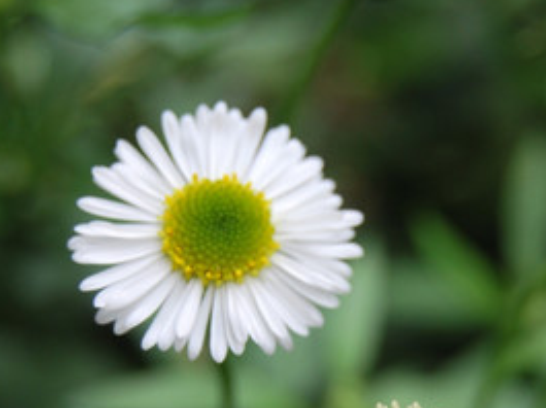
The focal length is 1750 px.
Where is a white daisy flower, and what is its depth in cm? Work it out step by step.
Pixel: (215, 235)
Opposite edges: (75, 229), (359, 246)
Size in pixels = √((359 - 75)² + (246 - 229)²) = 285 px
Physical size ≈ 2.0 cm
Distance from the camera = focal length · physical size / size in pixels = 1750 · 2.0 / 285 = 12.3 cm
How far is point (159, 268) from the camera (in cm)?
12.2
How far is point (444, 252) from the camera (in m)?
0.176
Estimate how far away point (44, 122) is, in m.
0.177
